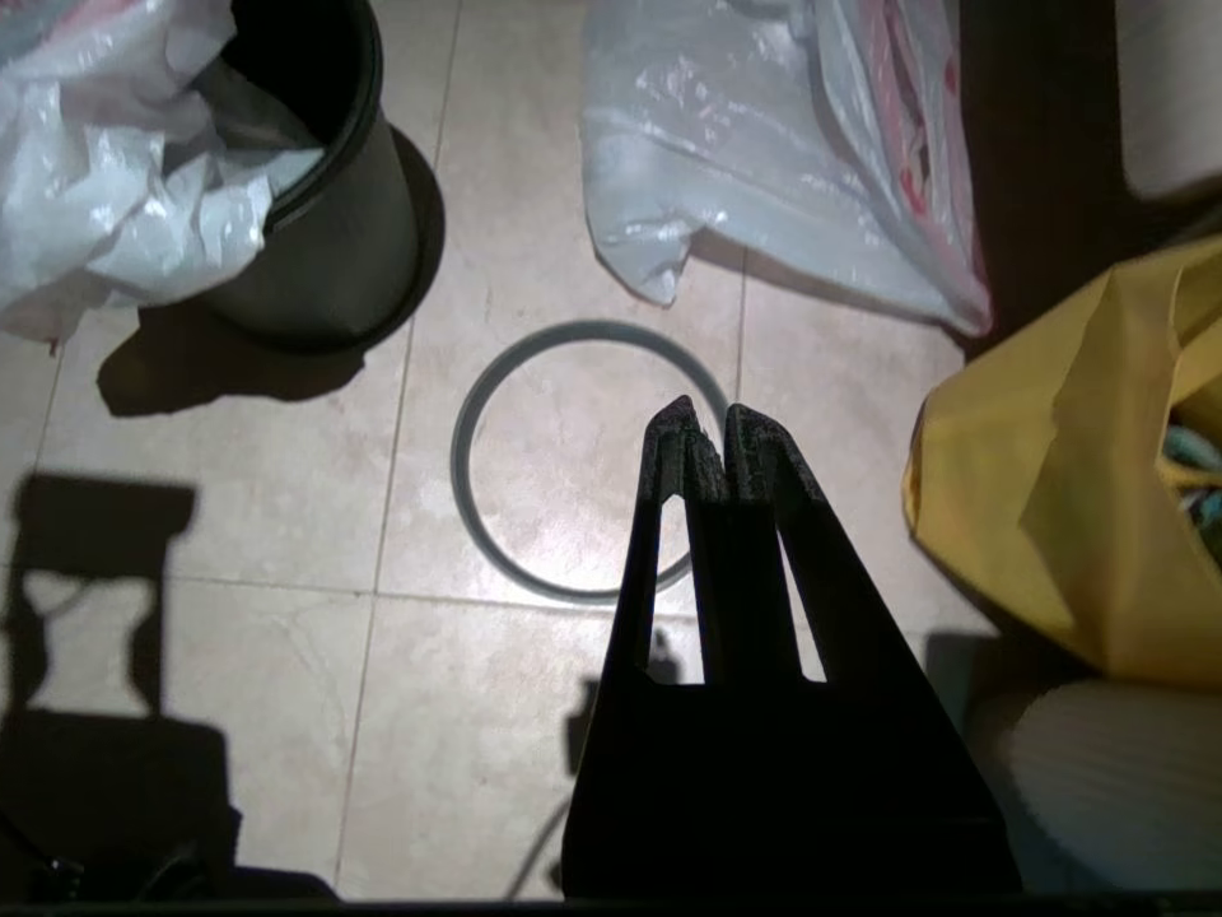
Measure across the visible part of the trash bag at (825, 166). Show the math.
Real size: about 33.7 cm
Endpoints: (583, 166), (968, 166)
Apparent size = 968 - 583 = 385 px
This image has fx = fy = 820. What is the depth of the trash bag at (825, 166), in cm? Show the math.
Depth = focal length * real size / apparent size = 820 * 33.7 / 385 = 71.8 cm
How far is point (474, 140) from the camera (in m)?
0.76
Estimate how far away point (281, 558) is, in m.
0.68
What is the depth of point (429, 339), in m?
0.72
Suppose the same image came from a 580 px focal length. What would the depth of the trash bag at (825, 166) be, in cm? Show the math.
Depth = focal length * real size / apparent size = 580 * 33.7 / 385 = 50.8 cm
